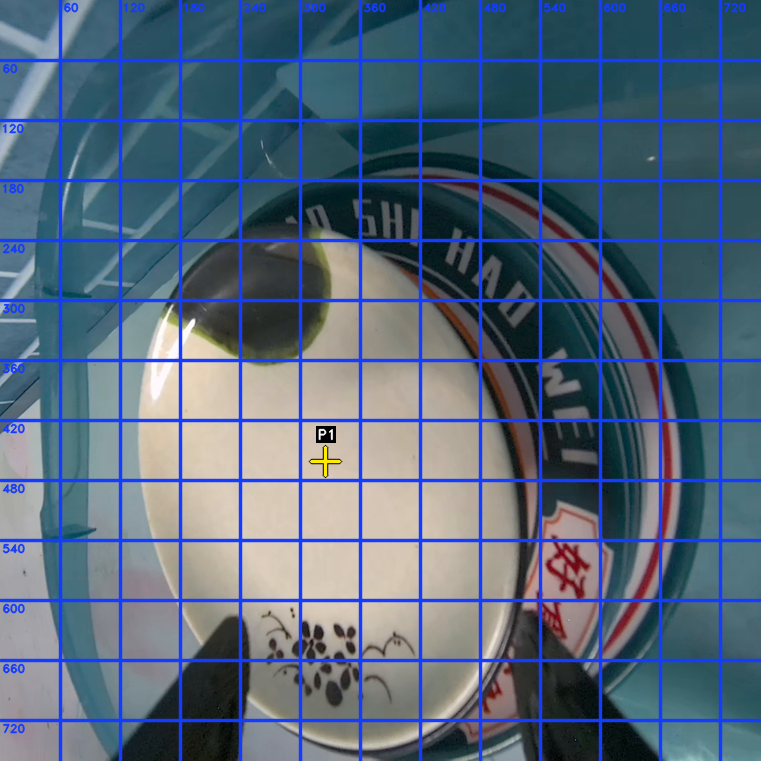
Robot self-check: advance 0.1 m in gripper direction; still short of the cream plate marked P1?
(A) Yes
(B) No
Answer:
B
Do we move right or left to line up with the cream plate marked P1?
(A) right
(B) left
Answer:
B
